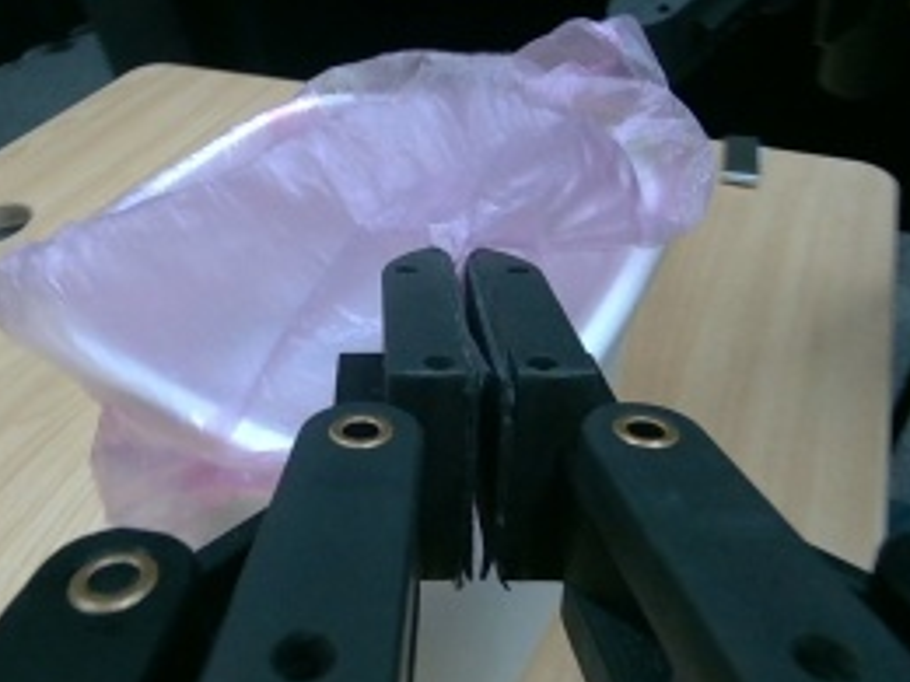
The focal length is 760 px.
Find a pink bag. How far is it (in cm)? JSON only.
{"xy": [197, 299], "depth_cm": 14.1}
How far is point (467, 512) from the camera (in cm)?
8.5
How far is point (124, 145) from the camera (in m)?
0.570
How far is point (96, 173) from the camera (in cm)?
53.8
